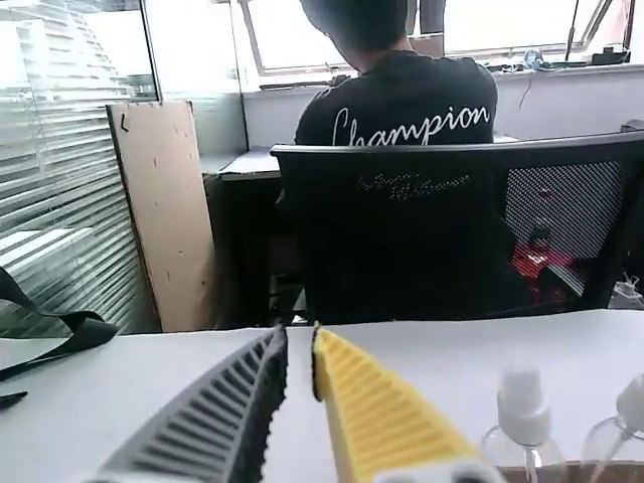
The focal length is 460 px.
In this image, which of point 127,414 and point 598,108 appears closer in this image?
point 127,414

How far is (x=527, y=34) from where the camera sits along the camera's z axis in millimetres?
1984

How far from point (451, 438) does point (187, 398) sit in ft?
0.168

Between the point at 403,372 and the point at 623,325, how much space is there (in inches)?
8.15

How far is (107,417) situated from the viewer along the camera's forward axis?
1.063ft

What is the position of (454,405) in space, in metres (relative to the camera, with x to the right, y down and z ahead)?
(0.101, 0.120, 0.330)

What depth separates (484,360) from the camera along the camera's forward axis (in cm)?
36.7

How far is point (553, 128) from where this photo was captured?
1.832 metres

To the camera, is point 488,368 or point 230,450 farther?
point 488,368

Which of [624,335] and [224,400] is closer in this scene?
[224,400]

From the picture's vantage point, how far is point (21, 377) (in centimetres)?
35.8

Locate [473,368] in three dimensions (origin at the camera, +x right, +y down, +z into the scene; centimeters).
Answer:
(12.5, 10.3, 36.0)

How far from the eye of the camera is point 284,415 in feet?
1.066

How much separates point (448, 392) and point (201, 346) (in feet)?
0.665

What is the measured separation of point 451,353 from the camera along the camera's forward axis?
0.376m

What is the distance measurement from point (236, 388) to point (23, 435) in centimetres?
30.0

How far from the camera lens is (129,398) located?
33.9 cm
